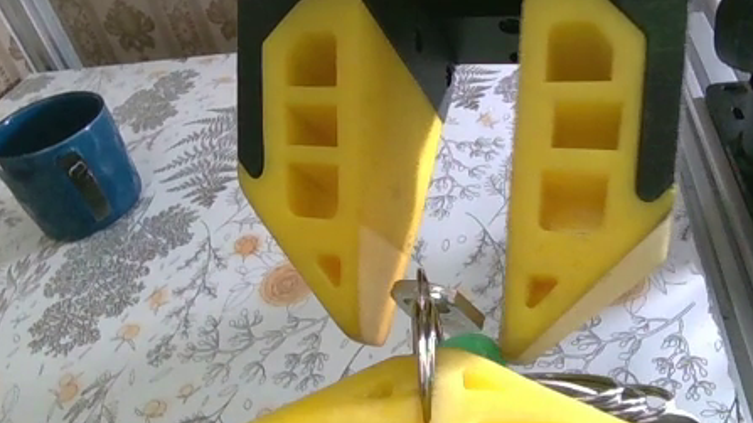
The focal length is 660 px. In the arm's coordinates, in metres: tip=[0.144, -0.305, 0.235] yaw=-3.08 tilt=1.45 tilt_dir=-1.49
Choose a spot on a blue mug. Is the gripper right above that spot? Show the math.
Blue mug: at (58, 152)
Spot straight below the gripper: below the image
Error right in the image ≈ -0.282 m
Error up in the image ≈ 0.321 m
Image right, in the arm's axes = (cos(yaw), sin(yaw)) = (cos(-3.08), sin(-3.08)) = (-0.998, -0.062)
Image up, in the arm's axes = (-sin(yaw), cos(yaw)) = (0.062, -0.998)
Move = error right × image right + error up × image up = -0.282 × (-0.998, -0.062) + 0.321 × (0.062, -0.998) = (0.301, -0.303) m
New position = tip + move = (0.144, -0.305) + (0.301, -0.303) = (0.445, -0.608) m
Distance to move = √(0.301² + (-0.303)²) = 0.427 m
Lined up (within 0.02 m)? 0.427 ≥ 0.02, so no
